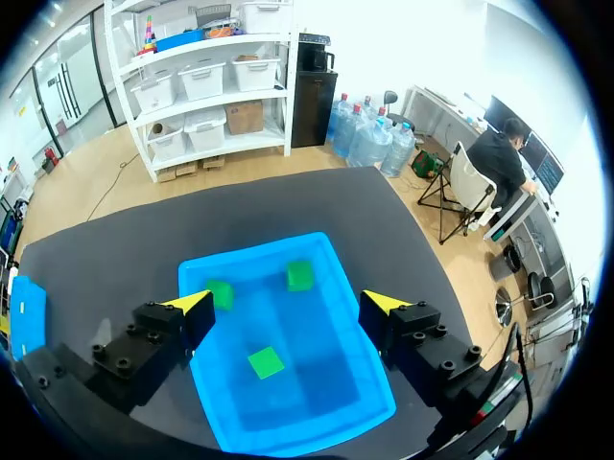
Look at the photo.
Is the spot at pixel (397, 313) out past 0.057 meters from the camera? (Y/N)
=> Y
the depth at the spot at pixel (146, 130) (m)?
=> The spot at pixel (146, 130) is at a depth of 1.07 meters.
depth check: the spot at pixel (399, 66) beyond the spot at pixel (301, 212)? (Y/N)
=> Y
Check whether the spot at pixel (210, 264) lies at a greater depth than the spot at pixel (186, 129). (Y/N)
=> N
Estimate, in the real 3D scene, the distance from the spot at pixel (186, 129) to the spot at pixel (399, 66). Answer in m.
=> Measured point to point, the spot at pixel (186, 129) and the spot at pixel (399, 66) are 1.99 meters apart.
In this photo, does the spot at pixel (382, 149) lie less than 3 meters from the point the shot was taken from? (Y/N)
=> Y
